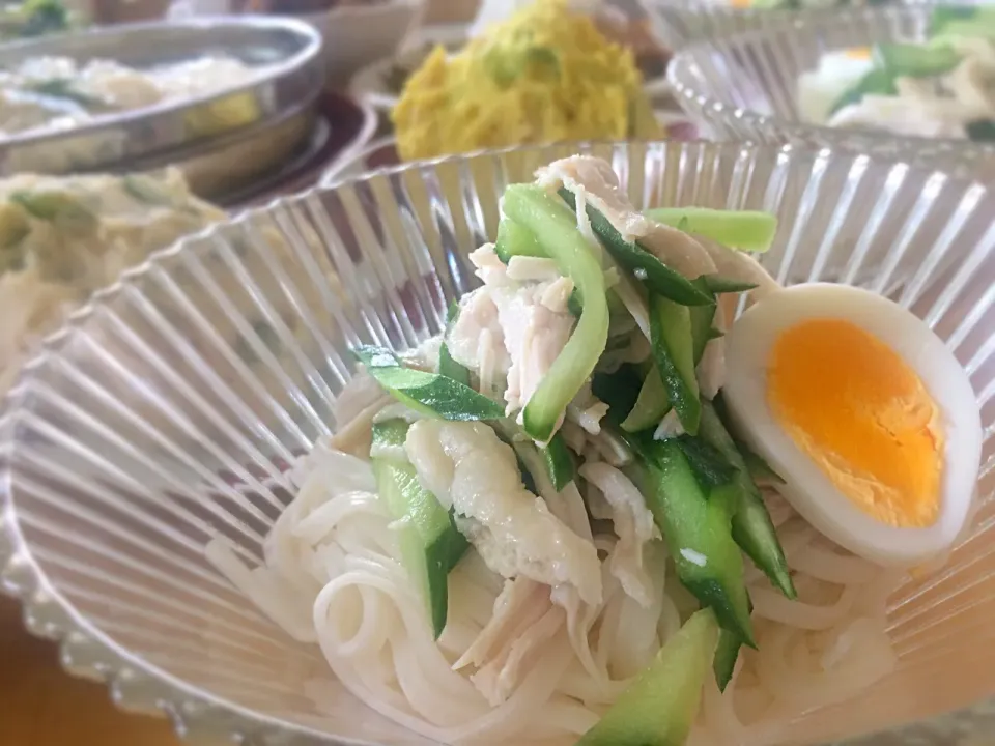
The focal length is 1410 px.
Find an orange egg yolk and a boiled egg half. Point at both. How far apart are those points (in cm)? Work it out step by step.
Orange egg yolk: at (860, 419), depth ≈ 24.5 cm
Boiled egg half: at (858, 419), depth ≈ 24.5 cm
Gap across the image ≈ 0.0 cm
Depth gap = 24.5 − 24.5 = 0.0 cm
Distance = √(gap across the image² + depth gap²) = √(0.0² + 0.0²) = 0.0 cm
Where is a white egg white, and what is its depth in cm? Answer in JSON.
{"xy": [804, 469], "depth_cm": 23.4}
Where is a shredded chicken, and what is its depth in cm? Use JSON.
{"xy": [500, 507], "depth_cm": 22.2}
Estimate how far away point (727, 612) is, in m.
0.217
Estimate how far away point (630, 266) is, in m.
0.227
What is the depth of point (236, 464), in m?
0.260
